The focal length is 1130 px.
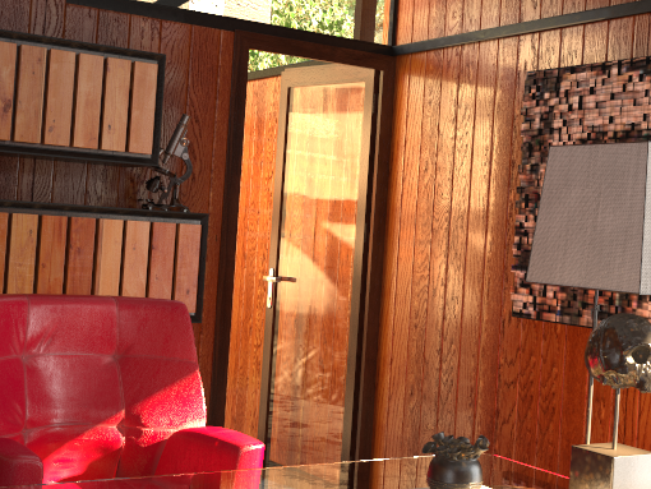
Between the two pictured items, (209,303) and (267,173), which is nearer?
(209,303)

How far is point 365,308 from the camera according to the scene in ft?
15.7

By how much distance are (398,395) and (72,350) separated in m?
1.87

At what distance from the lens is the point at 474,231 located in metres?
4.26

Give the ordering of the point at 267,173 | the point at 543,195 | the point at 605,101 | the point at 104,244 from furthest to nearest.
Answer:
the point at 267,173 → the point at 104,244 → the point at 605,101 → the point at 543,195

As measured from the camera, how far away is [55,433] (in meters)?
3.04

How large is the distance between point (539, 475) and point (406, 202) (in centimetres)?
220

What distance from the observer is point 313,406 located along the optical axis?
16.6 ft

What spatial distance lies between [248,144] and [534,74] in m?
2.39

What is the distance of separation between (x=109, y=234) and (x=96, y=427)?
977mm

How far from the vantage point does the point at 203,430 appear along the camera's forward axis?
2.89m

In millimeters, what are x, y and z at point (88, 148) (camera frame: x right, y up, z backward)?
(-786, 322, -3879)

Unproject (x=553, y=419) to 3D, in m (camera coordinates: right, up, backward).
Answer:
(0.78, -0.60, -3.83)

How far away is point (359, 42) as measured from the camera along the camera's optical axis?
15.5 feet

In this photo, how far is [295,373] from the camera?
5.17 m

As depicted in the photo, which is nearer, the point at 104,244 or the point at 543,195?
the point at 543,195

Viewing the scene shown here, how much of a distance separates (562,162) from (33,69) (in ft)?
7.03

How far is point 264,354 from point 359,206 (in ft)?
3.03

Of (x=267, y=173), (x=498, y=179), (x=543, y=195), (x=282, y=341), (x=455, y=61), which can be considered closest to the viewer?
(x=543, y=195)

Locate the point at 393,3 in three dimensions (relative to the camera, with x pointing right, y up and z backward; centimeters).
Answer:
(29, 103, -480)

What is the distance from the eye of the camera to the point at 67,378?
10.1 feet

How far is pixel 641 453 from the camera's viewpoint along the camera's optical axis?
216 centimetres

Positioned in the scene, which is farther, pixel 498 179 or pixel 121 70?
pixel 498 179
